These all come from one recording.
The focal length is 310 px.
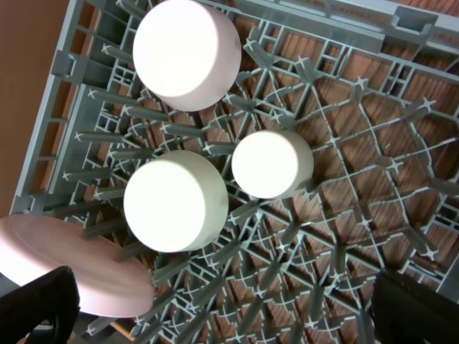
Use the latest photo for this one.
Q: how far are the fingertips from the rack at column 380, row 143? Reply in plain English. Measured from the fingertips, the rack at column 380, row 143 is 29 cm away.
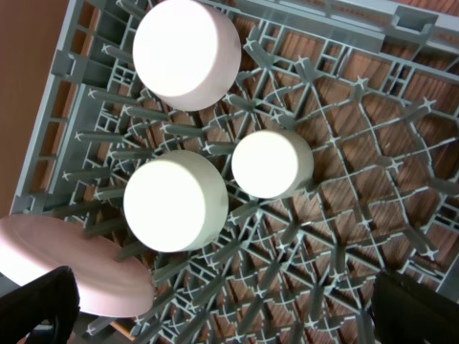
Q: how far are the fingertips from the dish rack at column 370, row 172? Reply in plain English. Distance from the fingertips to the dish rack at column 370, row 172: 29 cm.
